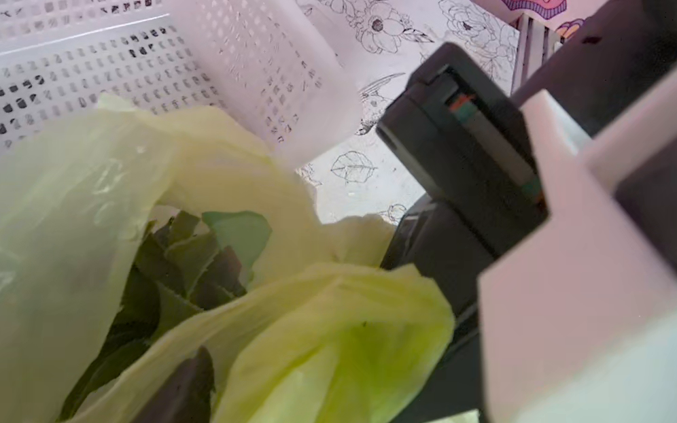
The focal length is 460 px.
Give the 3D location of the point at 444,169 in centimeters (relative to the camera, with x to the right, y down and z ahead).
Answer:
(2.7, -1.1, 11.7)

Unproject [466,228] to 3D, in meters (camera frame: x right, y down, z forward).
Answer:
(0.033, 0.003, 0.118)

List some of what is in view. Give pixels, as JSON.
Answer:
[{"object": "pineapple", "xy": [179, 280]}]

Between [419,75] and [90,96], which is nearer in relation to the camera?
[419,75]

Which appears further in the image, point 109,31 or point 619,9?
point 109,31

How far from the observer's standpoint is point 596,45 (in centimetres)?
13.4

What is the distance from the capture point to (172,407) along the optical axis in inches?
3.49

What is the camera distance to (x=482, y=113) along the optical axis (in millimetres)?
116

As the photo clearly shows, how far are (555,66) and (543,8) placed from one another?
2.122ft

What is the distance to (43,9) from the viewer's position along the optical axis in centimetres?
36.5

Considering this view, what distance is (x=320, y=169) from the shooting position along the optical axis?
0.440m

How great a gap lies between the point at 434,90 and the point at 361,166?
1.128 ft

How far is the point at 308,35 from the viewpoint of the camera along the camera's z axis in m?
0.360

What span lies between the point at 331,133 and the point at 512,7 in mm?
512

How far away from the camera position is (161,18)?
0.439 metres

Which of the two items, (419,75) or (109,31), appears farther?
(109,31)

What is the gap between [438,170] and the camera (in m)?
0.117

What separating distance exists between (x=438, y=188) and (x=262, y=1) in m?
0.317
